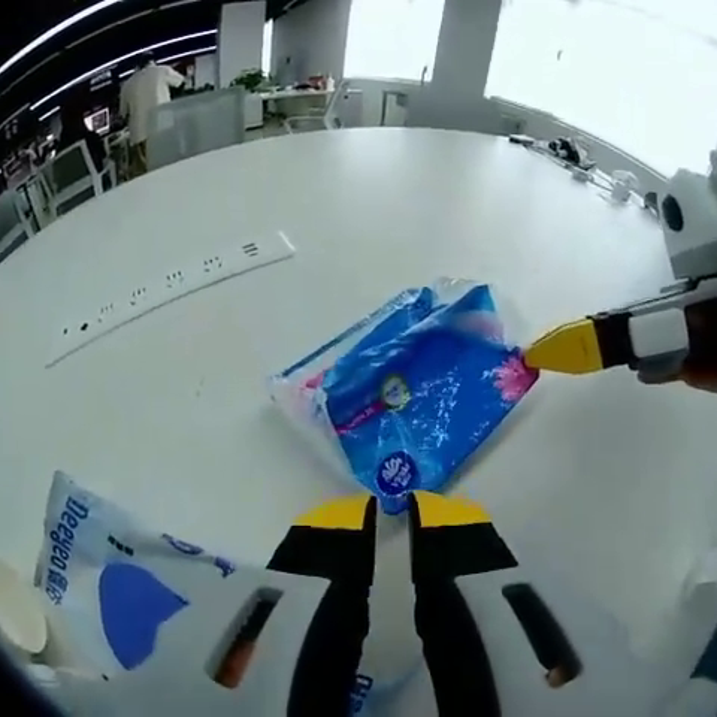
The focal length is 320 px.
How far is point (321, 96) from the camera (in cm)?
214.7
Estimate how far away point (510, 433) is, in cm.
18.8
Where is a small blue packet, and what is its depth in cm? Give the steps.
Location: (427, 377)
Edge pixels: (368, 317), (464, 459)
Apparent span = √((464 - 368)² + (459 - 317)²) = 171 px
Physical span ≈ 9.4 cm
Depth = focal length · physical span / apparent span = 320 · 9.4 / 171 = 17.6 cm
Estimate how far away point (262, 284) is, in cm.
25.1
